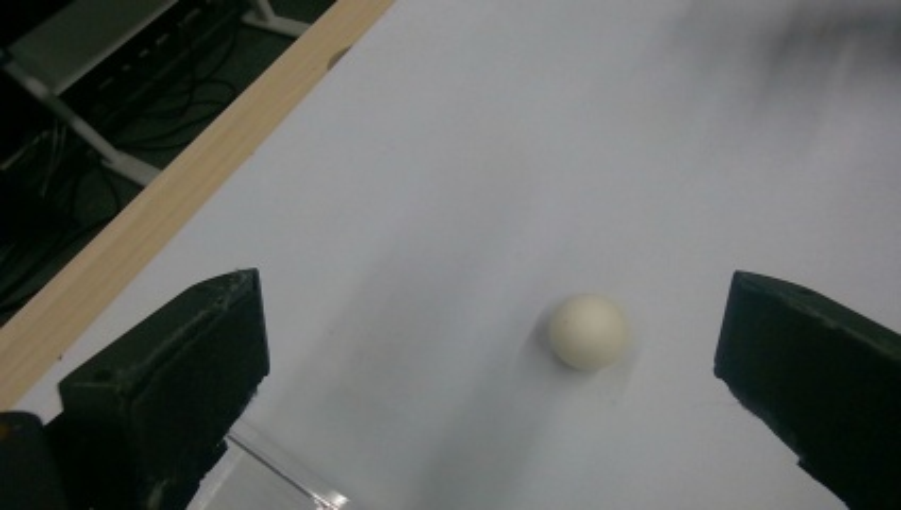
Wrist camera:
| gripper opening for the white ball | 0.04 m |
| camera range to the white ball | 0.23 m |
